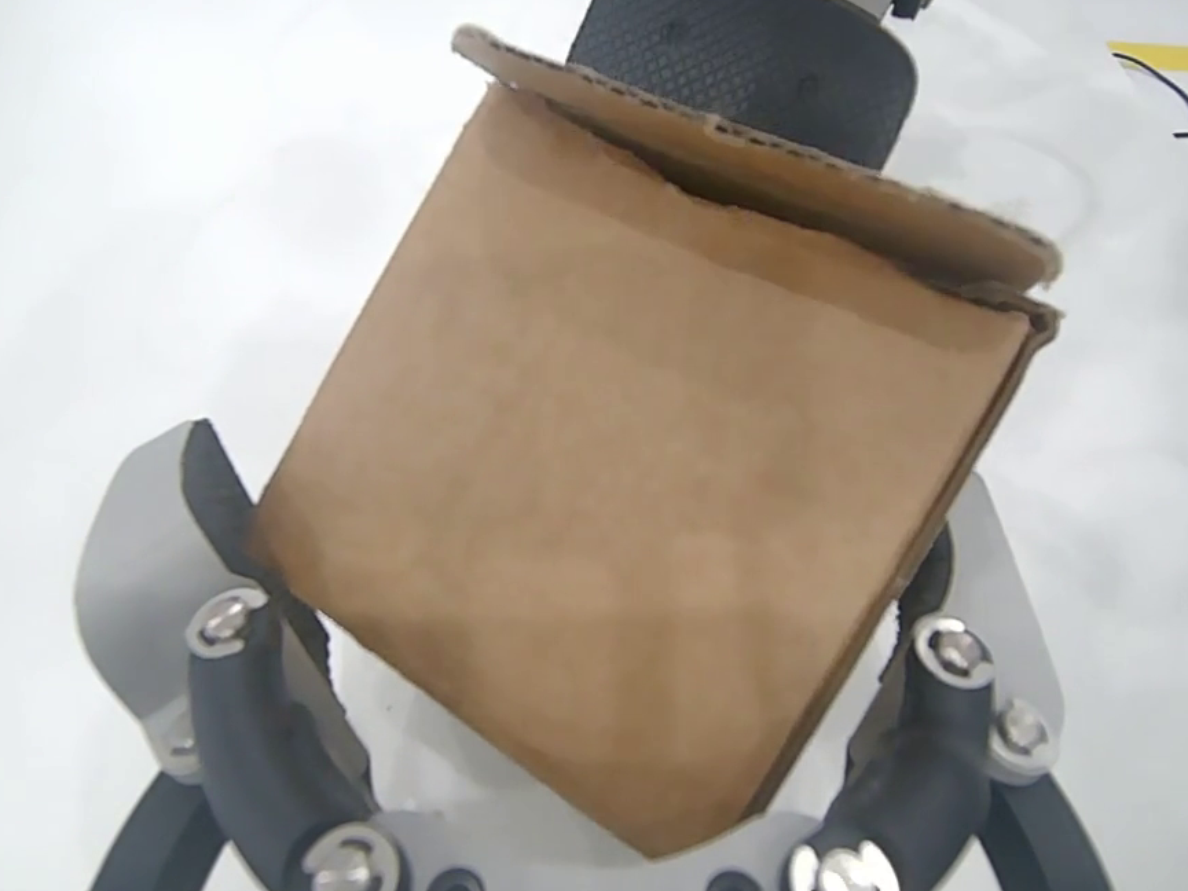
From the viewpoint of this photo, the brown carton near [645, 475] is 8.9 cm away.
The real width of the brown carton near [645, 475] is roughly 8.4 cm.
